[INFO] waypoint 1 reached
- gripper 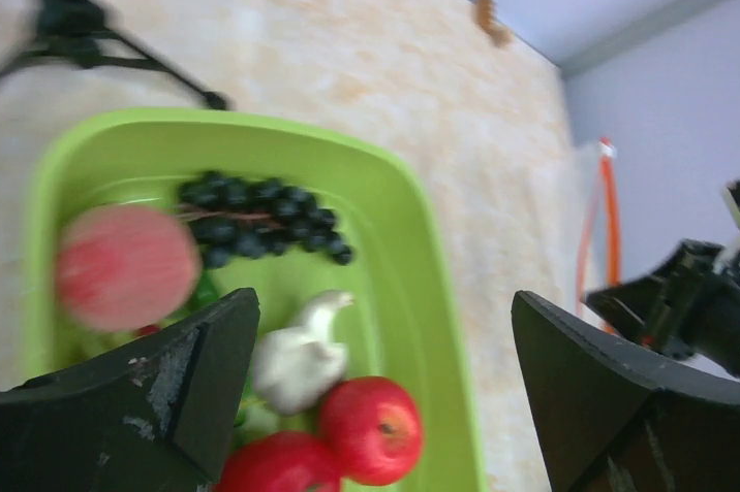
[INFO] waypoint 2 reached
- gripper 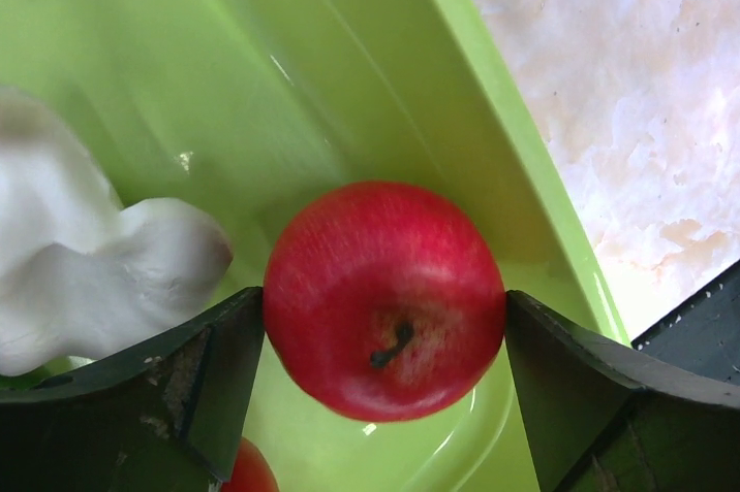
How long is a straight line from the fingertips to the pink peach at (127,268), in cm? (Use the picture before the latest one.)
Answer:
approximately 14.4 centimetres
